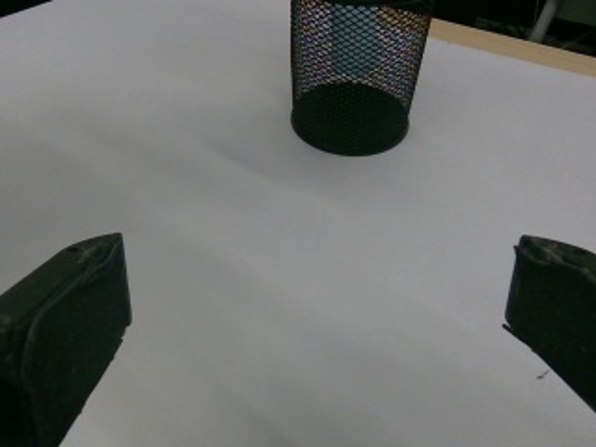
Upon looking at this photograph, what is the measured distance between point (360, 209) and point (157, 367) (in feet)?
0.44

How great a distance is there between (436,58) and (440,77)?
32 mm

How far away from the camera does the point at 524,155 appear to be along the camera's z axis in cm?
26.9

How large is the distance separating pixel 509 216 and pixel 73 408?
0.23 m

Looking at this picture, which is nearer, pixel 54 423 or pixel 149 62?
pixel 54 423

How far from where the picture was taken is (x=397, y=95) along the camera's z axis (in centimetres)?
24.7

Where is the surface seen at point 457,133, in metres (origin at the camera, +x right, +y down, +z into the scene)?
(0.110, -0.063, 0.284)

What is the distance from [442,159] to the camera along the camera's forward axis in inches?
10.43

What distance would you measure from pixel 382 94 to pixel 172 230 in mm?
145

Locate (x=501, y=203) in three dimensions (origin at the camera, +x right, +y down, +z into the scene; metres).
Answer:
(0.118, -0.011, 0.239)

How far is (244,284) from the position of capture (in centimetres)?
19.9

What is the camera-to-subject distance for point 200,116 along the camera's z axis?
295 mm

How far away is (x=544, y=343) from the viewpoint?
3.15 inches

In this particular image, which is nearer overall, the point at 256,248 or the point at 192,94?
the point at 256,248

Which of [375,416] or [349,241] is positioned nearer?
[375,416]

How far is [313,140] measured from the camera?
268mm

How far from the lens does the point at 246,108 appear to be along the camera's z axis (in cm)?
30.2
